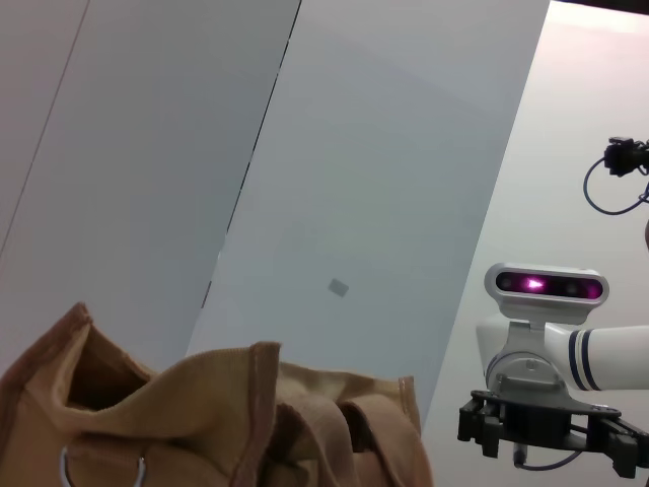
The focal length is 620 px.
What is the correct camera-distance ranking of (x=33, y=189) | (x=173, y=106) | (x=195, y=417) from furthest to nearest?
(x=173, y=106)
(x=33, y=189)
(x=195, y=417)

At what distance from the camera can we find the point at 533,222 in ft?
5.89

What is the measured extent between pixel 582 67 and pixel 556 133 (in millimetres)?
214

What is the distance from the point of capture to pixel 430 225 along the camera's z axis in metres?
1.01

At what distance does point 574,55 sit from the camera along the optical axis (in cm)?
183.5

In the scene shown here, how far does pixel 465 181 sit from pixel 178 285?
1.629ft

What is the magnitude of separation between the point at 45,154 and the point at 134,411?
36.3 cm

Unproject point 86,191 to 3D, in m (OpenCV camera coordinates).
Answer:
(-0.247, -0.059, 0.666)

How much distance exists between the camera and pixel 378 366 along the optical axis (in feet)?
3.23

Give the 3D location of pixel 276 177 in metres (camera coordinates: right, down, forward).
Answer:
(-0.065, -0.109, 0.968)

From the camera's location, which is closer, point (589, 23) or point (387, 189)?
point (387, 189)

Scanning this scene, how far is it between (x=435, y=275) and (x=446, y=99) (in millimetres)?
292

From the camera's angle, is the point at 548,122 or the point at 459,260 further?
the point at 548,122

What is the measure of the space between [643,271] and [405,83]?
1218mm

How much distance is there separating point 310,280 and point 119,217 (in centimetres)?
33.9

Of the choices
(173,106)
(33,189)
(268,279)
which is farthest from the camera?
(268,279)

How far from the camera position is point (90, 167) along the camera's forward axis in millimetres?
661

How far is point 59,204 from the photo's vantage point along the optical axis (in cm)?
63.5

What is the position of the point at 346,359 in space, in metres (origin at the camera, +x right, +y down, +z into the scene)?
(0.045, 0.179, 0.976)

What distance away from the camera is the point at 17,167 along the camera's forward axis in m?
0.57

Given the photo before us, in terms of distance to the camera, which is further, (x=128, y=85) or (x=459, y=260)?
(x=459, y=260)

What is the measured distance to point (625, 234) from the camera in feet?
6.06

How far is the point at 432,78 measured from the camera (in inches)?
40.39
